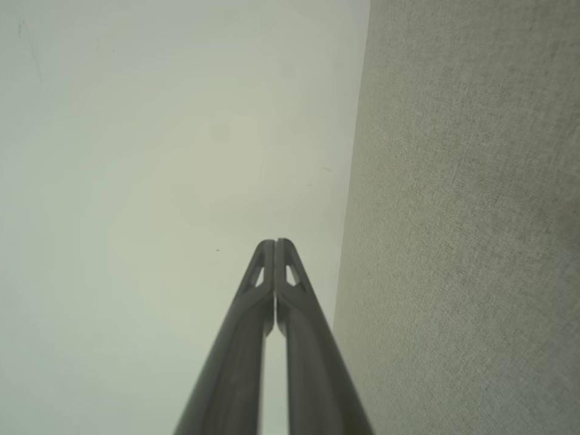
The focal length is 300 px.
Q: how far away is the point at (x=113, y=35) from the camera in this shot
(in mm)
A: 361 millimetres
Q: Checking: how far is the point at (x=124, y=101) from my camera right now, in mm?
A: 385 millimetres
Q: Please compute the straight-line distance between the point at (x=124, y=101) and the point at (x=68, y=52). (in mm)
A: 75 millimetres
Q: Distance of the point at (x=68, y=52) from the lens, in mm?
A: 350 millimetres
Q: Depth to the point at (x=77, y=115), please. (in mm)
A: 370 millimetres
